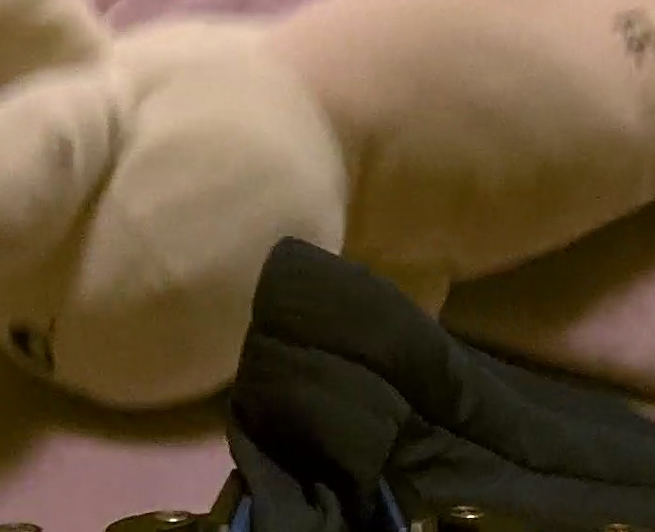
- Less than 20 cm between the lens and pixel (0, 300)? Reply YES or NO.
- NO
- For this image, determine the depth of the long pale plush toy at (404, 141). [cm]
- 27.7 cm
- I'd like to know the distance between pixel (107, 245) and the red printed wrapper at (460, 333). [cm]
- no red printed wrapper visible
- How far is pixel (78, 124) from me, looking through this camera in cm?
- 21.9 cm
